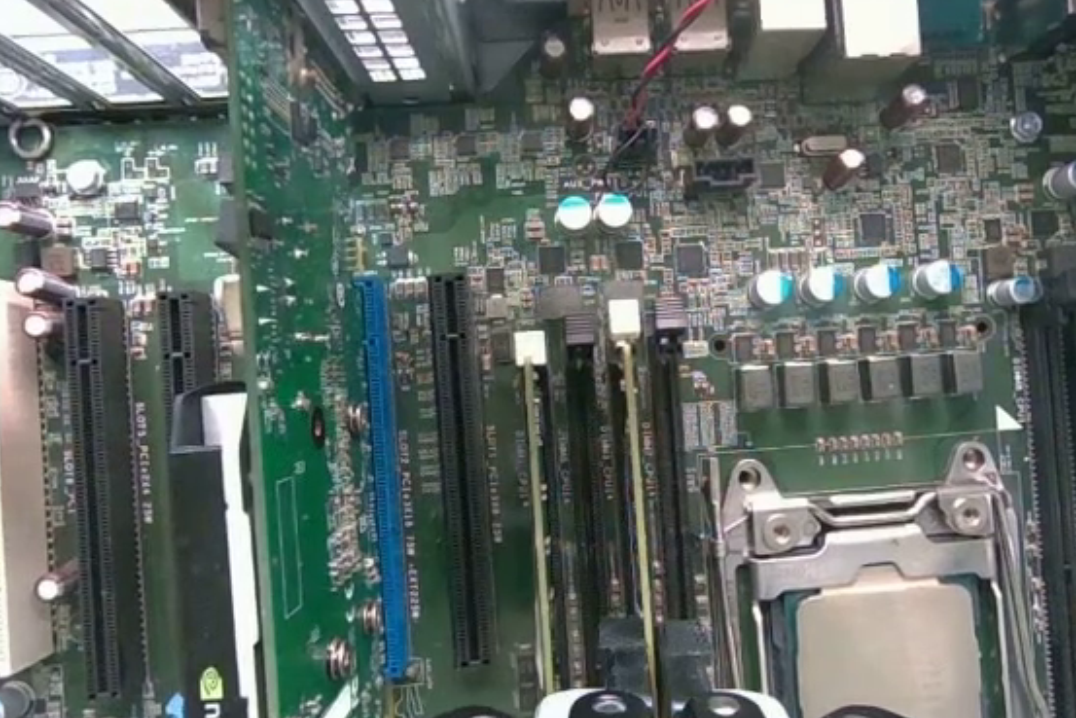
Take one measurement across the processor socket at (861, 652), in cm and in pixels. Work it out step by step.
Real size ≈ 4.4 cm
Edge pixels: (798, 652), (979, 652)
Size in the image = 979 − 798 = 181 px
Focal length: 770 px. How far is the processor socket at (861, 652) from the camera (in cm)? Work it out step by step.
Depth = focal length × real size / size in the image = 770 × 4.4 / 181 = 18.7 cm
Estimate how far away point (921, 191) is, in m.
0.191
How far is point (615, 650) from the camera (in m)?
0.144
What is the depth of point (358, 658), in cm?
15.0
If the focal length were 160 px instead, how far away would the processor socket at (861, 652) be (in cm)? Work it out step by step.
Depth = focal length × real size / size in the image = 160 × 4.4 / 181 = 3.9 cm
